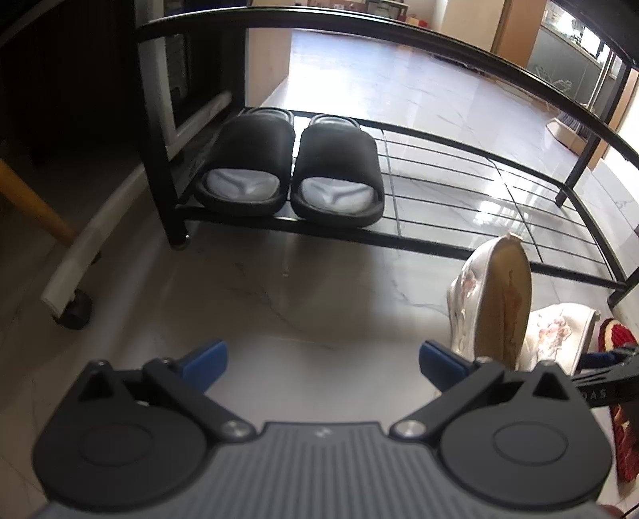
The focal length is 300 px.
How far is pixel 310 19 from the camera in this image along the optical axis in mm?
143

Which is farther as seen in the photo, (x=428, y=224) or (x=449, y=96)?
(x=449, y=96)

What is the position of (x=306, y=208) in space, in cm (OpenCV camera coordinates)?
(-1.5, -6.5, 29.8)

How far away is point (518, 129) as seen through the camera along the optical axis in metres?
0.895

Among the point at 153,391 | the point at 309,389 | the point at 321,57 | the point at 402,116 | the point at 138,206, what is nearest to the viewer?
the point at 153,391

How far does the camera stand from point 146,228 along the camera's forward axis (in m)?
0.345

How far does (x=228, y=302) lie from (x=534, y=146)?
1129 millimetres

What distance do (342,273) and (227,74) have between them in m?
0.428

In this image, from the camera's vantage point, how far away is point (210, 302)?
29.4 cm

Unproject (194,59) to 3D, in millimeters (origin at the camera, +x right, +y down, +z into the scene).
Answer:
(-224, -374, 387)

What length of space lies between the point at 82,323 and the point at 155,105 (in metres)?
0.235

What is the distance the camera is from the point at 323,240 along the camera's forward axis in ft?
1.198

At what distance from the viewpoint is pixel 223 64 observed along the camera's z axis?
1.383 feet

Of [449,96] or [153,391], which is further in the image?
[449,96]

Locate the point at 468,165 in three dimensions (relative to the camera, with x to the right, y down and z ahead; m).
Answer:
(0.322, -0.232, 0.560)

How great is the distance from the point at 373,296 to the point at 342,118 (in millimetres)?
323

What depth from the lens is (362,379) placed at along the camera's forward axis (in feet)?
0.865

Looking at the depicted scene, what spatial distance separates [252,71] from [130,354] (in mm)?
556

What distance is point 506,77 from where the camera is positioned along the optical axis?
0.154m

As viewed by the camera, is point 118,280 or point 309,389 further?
point 118,280

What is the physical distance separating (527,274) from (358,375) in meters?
0.196

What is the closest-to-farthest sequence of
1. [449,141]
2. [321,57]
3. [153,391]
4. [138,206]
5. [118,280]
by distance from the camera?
[153,391] → [118,280] → [138,206] → [449,141] → [321,57]

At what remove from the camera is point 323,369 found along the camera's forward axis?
0.266 m
